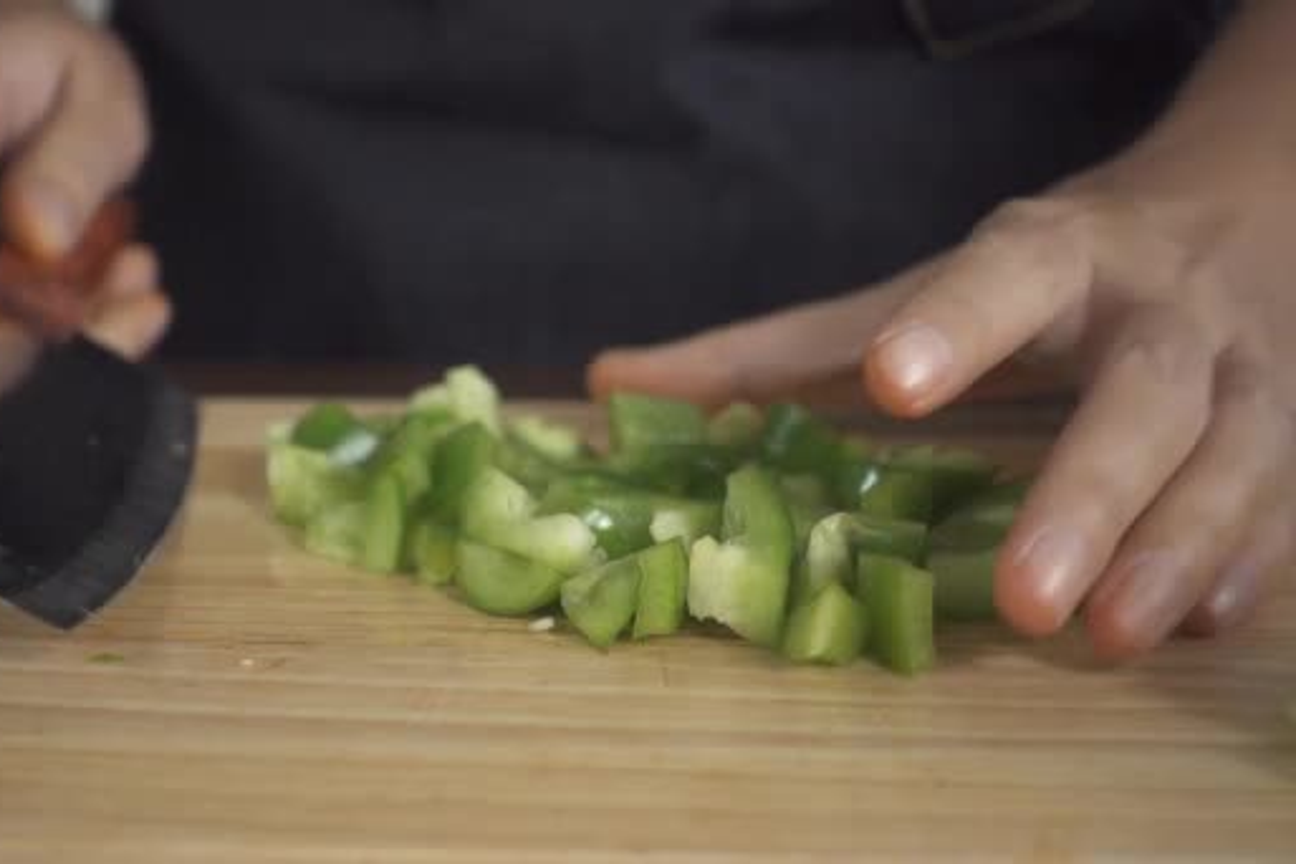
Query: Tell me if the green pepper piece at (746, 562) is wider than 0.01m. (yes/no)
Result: yes
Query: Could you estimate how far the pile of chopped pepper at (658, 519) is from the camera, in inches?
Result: Approximately 22.9in.
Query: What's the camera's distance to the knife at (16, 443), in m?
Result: It's about 0.610m away.
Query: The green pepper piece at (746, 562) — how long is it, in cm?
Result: Best guess, 3.7cm.
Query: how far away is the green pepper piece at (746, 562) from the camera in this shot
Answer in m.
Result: I'd say 0.556m.
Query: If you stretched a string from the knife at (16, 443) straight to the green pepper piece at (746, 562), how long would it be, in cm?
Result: Straight line: 18.3cm.
